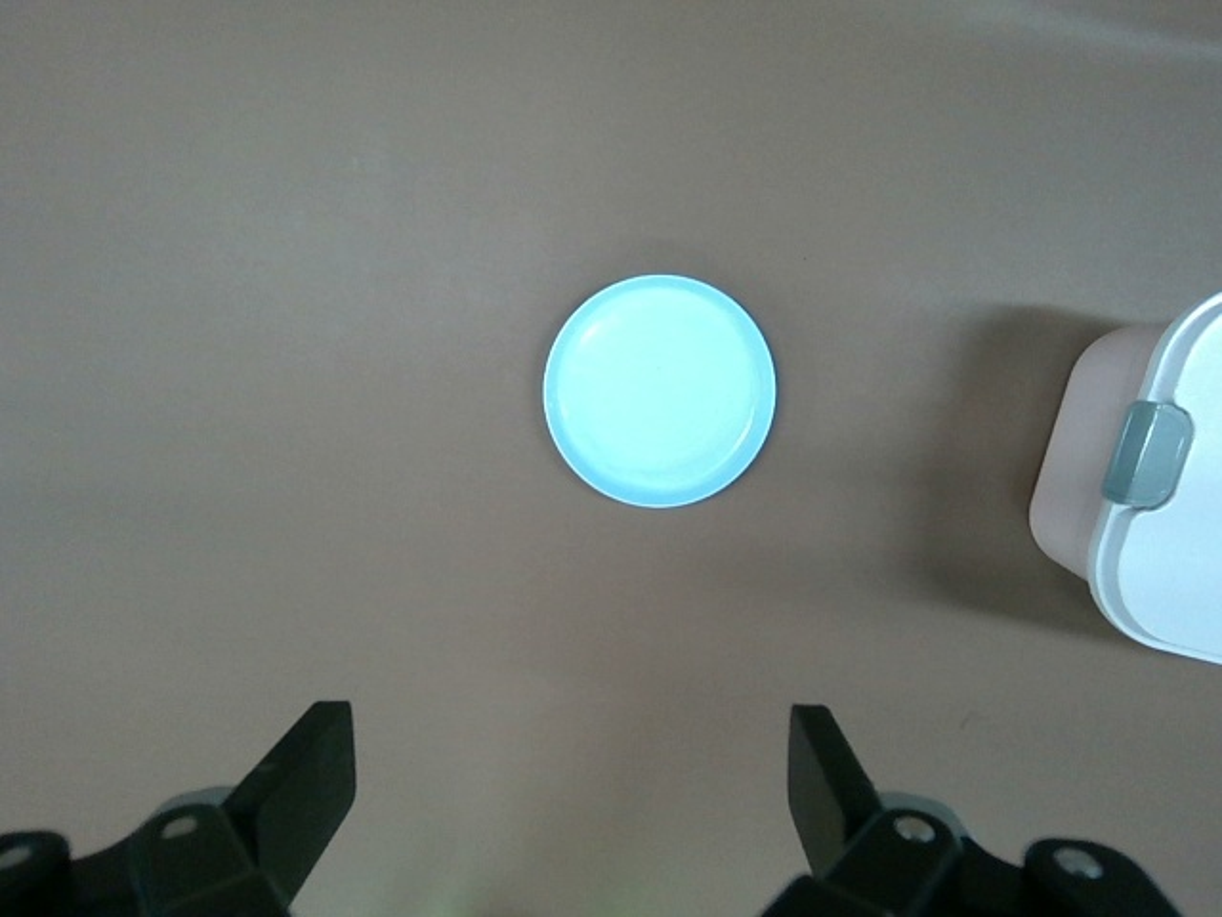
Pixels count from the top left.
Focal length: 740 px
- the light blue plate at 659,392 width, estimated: 19 cm.
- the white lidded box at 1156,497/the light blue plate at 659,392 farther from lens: The light blue plate.
